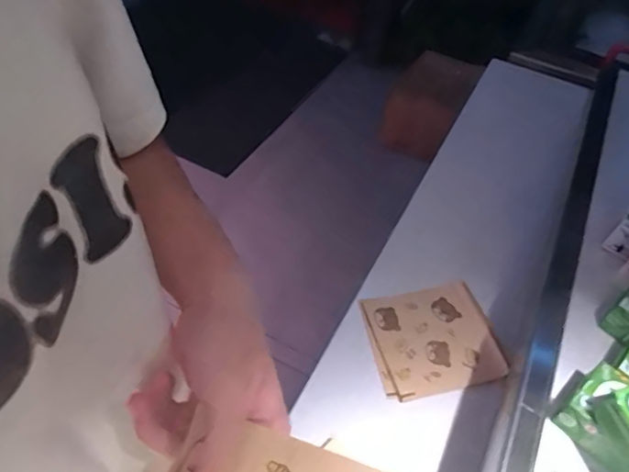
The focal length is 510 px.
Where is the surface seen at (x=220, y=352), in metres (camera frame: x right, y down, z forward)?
(-0.049, 0.061, 0.269)

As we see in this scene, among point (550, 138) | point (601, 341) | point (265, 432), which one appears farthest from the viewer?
point (550, 138)

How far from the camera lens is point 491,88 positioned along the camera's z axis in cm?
124.9

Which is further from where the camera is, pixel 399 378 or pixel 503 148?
pixel 503 148

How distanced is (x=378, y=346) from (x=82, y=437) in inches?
16.72

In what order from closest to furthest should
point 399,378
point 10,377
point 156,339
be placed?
point 10,377 → point 156,339 → point 399,378

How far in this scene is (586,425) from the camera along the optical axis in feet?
1.45

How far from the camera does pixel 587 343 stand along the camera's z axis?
536mm

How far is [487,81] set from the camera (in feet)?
4.11

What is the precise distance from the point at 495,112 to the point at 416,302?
75.3 cm

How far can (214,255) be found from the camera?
1.032 feet

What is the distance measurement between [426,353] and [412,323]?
0.04 meters

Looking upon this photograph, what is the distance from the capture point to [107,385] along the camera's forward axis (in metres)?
0.28

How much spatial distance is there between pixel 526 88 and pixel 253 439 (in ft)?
3.73

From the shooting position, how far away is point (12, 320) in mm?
215

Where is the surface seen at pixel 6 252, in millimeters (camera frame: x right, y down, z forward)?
(-124, 7, 208)

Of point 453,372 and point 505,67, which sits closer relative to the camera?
point 453,372

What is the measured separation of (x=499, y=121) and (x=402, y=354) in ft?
2.71

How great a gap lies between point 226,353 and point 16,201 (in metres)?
0.12

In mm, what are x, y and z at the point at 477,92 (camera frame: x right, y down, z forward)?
(406, -358, 1283)

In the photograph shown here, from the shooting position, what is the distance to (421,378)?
2.015 feet

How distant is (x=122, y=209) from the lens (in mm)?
269

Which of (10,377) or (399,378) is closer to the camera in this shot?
(10,377)
